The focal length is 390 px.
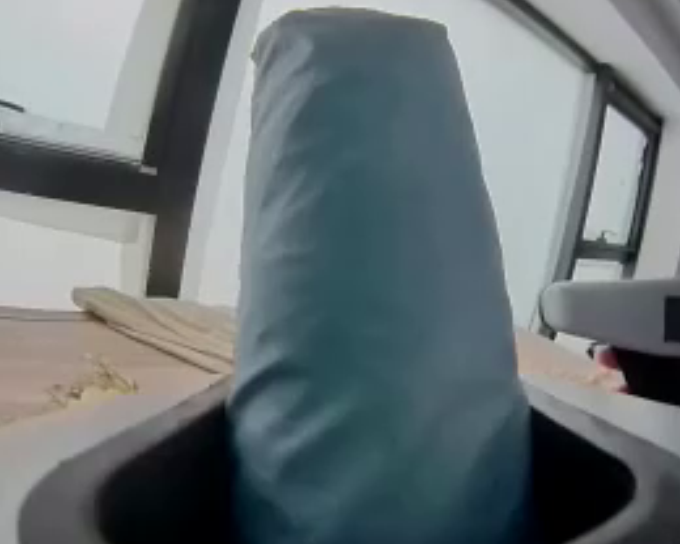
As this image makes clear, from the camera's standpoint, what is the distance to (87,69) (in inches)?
27.54

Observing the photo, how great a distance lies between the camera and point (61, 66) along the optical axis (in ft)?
2.205

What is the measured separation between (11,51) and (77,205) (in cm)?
36.2

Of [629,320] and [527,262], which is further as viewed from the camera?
[527,262]

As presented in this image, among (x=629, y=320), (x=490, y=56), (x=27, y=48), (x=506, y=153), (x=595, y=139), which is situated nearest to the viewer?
(x=629, y=320)

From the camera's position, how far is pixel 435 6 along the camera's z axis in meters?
1.035

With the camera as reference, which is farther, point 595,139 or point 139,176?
point 595,139

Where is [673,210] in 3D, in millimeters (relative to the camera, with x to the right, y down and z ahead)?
(2046, -284, 1958)

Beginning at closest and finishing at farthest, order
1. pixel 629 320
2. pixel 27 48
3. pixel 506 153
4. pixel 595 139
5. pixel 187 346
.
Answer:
pixel 629 320 < pixel 187 346 < pixel 27 48 < pixel 506 153 < pixel 595 139

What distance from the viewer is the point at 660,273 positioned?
2.052 meters

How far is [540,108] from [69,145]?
1.633 meters

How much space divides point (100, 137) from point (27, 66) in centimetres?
22.3

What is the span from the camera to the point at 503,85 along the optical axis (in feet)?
4.193

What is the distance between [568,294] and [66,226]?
0.926 meters

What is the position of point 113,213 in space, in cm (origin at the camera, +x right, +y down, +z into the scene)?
(-49.8, -11.3, 80.4)

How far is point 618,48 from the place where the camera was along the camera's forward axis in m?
1.254

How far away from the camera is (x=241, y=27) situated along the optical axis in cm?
80.8

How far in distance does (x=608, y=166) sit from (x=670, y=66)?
0.617 m

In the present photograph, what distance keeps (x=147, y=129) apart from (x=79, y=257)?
33.1 cm

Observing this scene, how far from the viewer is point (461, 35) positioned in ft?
3.666

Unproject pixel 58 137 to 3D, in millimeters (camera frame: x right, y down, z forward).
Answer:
(-610, -261, 720)

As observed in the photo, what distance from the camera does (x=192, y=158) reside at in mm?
787

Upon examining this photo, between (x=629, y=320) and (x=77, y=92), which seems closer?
(x=629, y=320)
